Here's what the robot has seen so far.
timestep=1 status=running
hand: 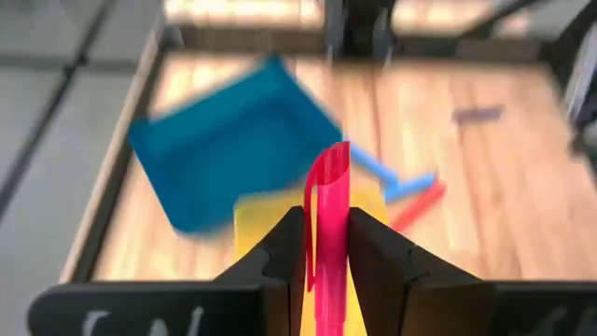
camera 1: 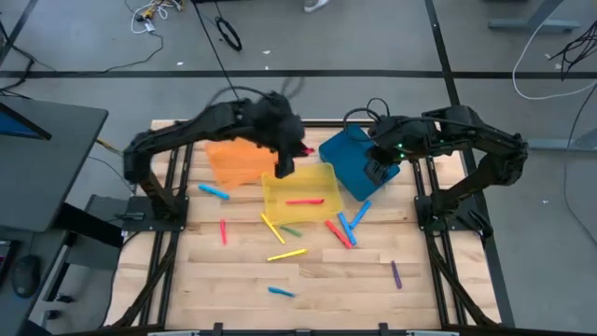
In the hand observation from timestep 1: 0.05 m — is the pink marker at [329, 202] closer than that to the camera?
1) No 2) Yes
1) No
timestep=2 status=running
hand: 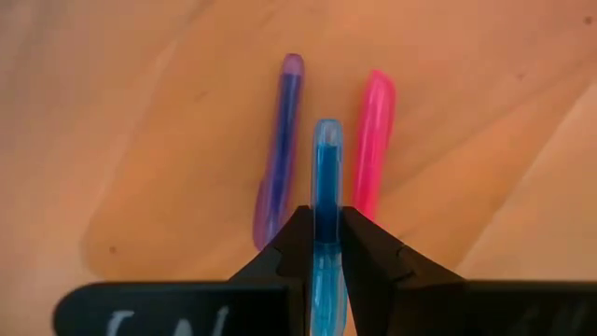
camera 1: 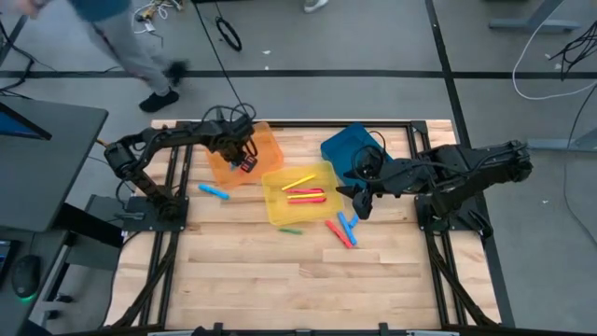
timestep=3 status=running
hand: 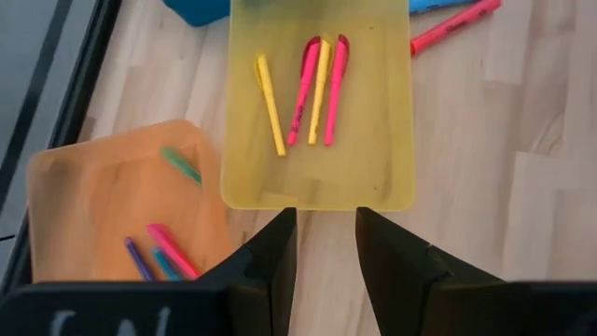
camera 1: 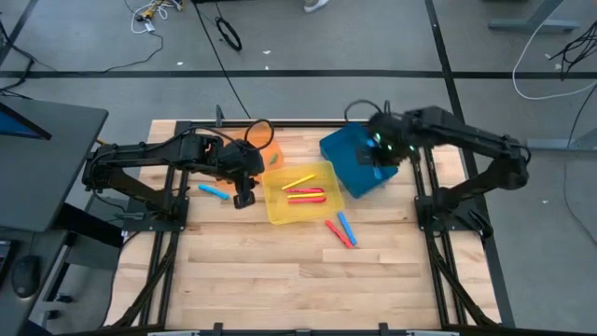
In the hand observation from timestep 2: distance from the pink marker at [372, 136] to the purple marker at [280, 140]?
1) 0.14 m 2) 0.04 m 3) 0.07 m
2) 0.04 m
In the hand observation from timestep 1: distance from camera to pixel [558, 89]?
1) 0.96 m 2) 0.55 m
2) 0.55 m
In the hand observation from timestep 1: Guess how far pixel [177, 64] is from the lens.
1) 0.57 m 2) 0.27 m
1) 0.57 m
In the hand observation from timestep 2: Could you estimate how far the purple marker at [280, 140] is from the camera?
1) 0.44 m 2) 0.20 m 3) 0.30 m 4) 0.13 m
4) 0.13 m
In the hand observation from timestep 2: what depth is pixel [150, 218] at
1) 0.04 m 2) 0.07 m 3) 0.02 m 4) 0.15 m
4) 0.15 m
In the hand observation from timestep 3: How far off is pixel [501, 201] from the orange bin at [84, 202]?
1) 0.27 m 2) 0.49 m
2) 0.49 m
